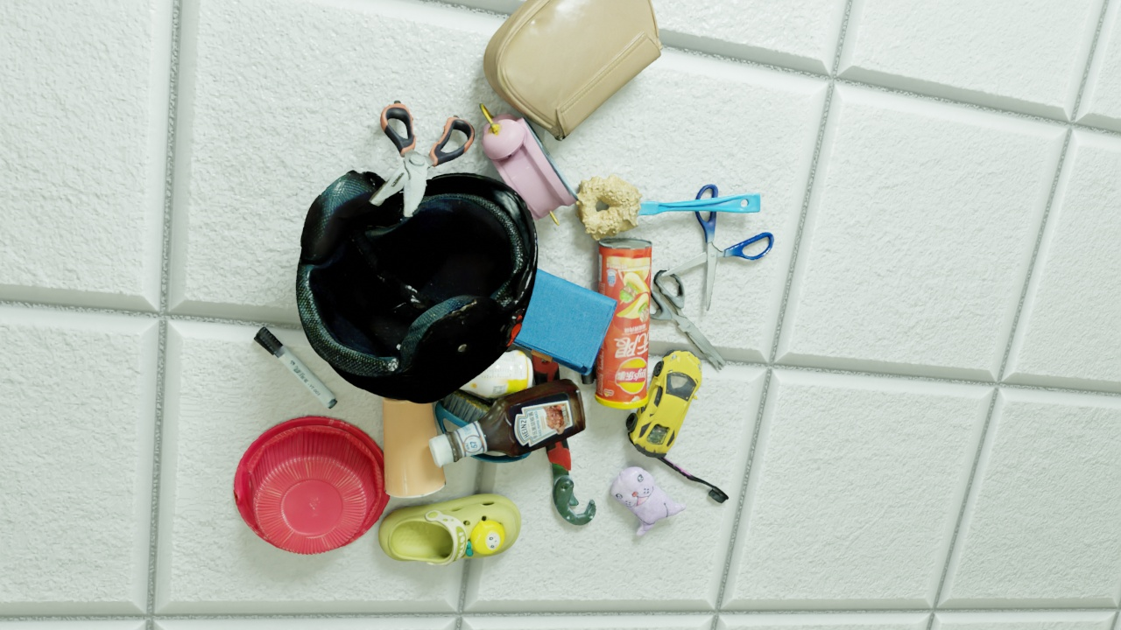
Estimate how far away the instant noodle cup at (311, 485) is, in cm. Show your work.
Edge pixels: (233, 496), (388, 496)
True size across the view ≈ 19.4 cm
Apparent size = 388 - 233 = 155 px
Focal length ≈ 800 px
Depth = focal length × true size / apparent size = 800 × 19.4 / 155 = 100.1 cm
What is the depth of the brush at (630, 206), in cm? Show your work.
Edge pixels: (583, 225), (759, 195)
True size across the view ≈ 22.9 cm
Apparent size = √((759 - 583)² + (225 - 195)²) = 179 px
Depth = focal length × true size / apparent size = 800 × 22.9 / 179 = 102.3 cm
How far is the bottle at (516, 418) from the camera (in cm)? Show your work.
Edge pixels: (431, 451), (583, 404)
True size across the view ≈ 19.8 cm
Apparent size = √((583 - 431)² + (451 - 404)²) = 159 px
Depth = focal length × true size / apparent size = 800 × 19.8 / 159 = 99.6 cm
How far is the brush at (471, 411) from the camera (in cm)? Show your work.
Edge pixels: (456, 391), (509, 462)
True size across the view ≈ 11.5 cm
Apparent size = √((509 - 456)² + (462 - 391)²) = 89 px
Depth = focal length × true size / apparent size = 800 × 11.5 / 89 = 103.4 cm
